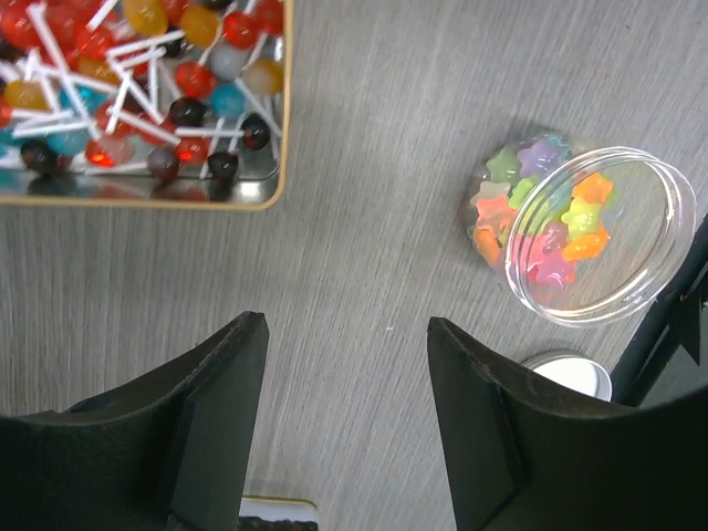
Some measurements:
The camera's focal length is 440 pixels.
Input: Can you tell how far the spot at pixel (578, 236) is from the camera? Tell me briefly.
Output: Estimated at 22.7 centimetres.
Input: depth from camera for the spot at pixel (682, 83)
Tell me briefly.
Output: About 22.8 centimetres.
Input: Depth of the spot at pixel (194, 167) from the viewer? Tell me briefly.
Output: Depth: 19.4 centimetres.
Input: Report the depth value at the spot at pixel (388, 20). Tell me briefly.
Output: That's 19.2 centimetres.
